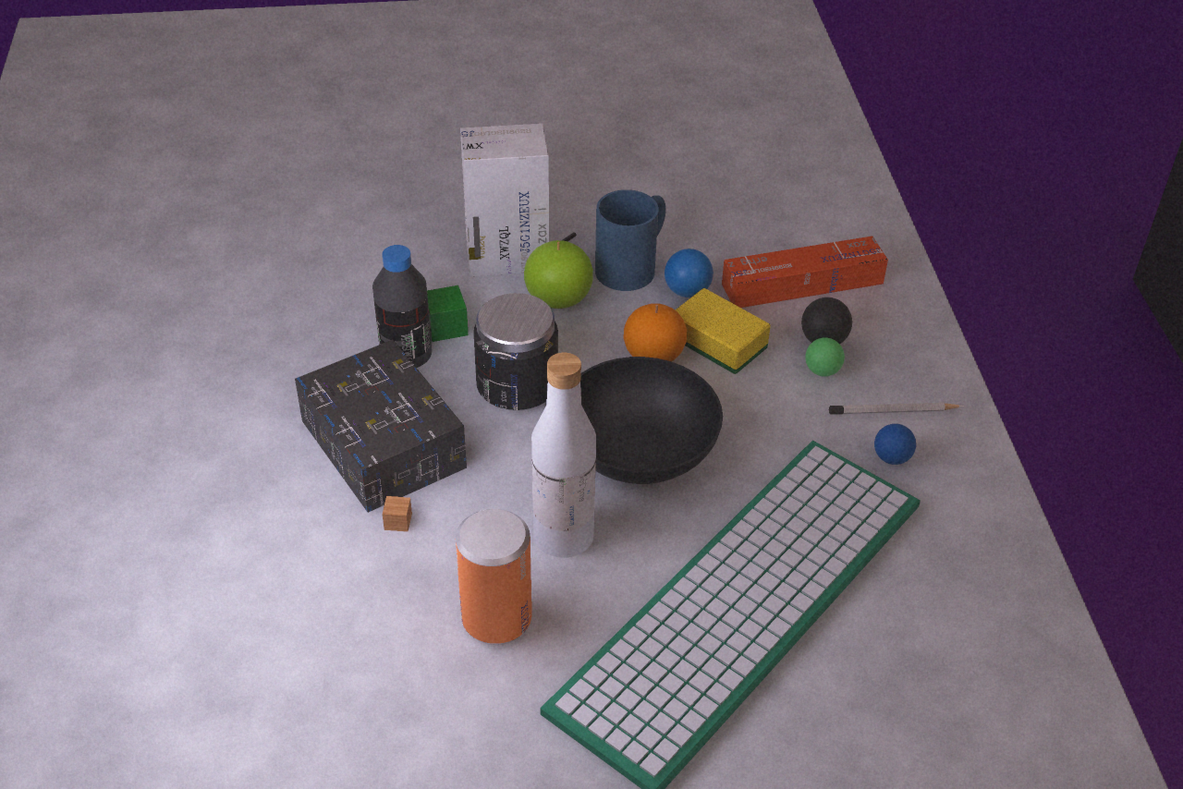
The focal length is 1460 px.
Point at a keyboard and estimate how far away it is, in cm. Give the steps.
Position in the image: (728, 617)
Edge pixels: (685, 566), (783, 655)
Size in the image = sqrt((783 - 685)^2 + (655 - 566)^2) = 132 px
Real size ≈ 12.9 cm
Distance from the camera = focal length * real size / size in the image = 1460 * 12.9 / 132 = 142.7 cm
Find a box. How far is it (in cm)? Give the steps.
Position in the image: (804, 272)
Edge pixels: (722, 285), (887, 258)
Size in the image = sqrt((887 - 722)^2 + (285 - 258)^2) = 167 px
Real size ≈ 19.7 cm
Distance from the camera = focal length * real size / size in the image = 1460 * 19.7 / 167 = 172.2 cm
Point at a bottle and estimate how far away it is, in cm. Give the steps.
Position in the image: (402, 305)
Edge pixels: (375, 309), (427, 304)
Size in the image = sqrt((427 - 375)^2 + (309 - 304)^2) = 52 px
Real size ≈ 5.5 cm
Distance from the camera = focal length * real size / size in the image = 1460 * 5.5 / 52 = 154.4 cm
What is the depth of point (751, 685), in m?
1.309
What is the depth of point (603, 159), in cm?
191.0
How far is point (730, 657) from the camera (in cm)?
132.5
